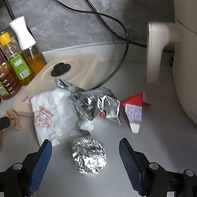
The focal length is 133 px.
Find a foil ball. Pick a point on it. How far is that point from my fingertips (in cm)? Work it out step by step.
Where the fingertips would meet: at (85, 142), depth ≈ 12.9 cm
Foil ball: at (88, 156), depth ≈ 15.4 cm
Forward = object depth − fingertip depth = 15.4 − 12.9 = 2.5 cm
Right of the fingertips ≈ 0.4 cm
Down from the fingertips ≈ 2.5 cm
Distance = √(forward² + right² + down²) = √(2.5² + 0.4² + 2.5²) = 3.6 cm
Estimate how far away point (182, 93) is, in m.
0.171
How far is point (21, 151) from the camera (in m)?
0.224
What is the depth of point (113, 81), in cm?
28.6
